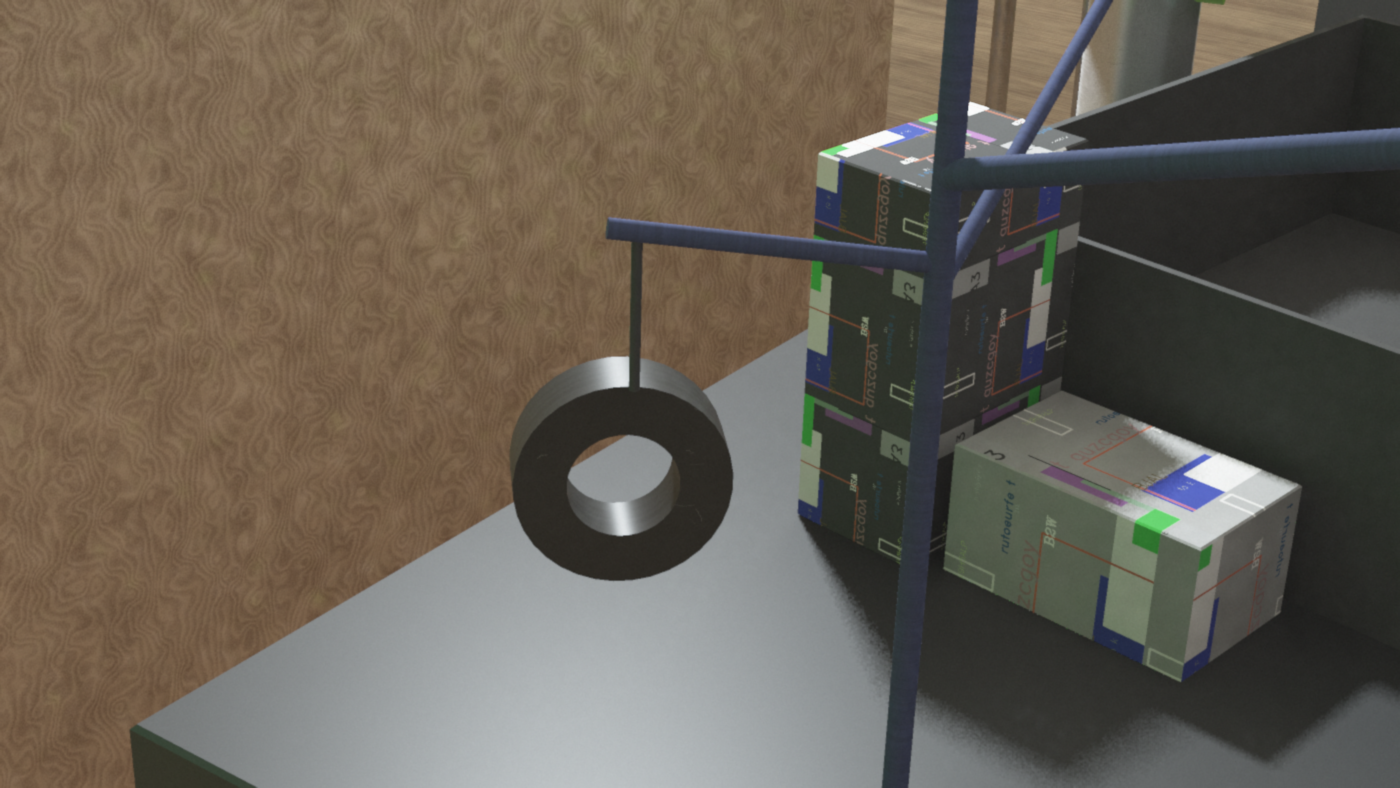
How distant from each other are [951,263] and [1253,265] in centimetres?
65.3

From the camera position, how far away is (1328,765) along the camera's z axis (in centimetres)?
78.3

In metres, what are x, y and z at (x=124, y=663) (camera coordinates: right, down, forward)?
(-0.295, 0.138, 1.117)

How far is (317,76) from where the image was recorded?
3.649 feet

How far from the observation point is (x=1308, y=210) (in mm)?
1249

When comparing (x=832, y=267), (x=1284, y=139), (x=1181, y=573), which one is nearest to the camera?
(x=1284, y=139)

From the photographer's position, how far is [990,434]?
0.88m

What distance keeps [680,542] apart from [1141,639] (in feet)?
0.92

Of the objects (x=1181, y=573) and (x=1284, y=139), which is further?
(x=1181, y=573)

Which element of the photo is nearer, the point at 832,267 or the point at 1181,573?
the point at 1181,573

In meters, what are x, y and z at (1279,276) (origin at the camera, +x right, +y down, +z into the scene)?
(0.314, -0.064, 1.183)

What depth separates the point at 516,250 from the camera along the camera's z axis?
1.29 metres

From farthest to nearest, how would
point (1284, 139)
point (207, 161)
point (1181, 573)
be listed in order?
point (207, 161), point (1181, 573), point (1284, 139)

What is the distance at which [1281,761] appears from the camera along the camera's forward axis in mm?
784

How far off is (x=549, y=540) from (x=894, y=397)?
28.6 centimetres

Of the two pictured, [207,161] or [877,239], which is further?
[207,161]

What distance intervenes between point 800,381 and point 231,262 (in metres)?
0.29

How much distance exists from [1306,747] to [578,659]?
0.888 ft

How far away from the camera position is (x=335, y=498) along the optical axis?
1.22 metres

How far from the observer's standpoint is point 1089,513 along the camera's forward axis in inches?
32.81

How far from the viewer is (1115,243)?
1.11 meters

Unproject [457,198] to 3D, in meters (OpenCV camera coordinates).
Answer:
(-0.137, -0.110, 1.233)

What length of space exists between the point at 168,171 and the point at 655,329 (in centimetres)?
45.9
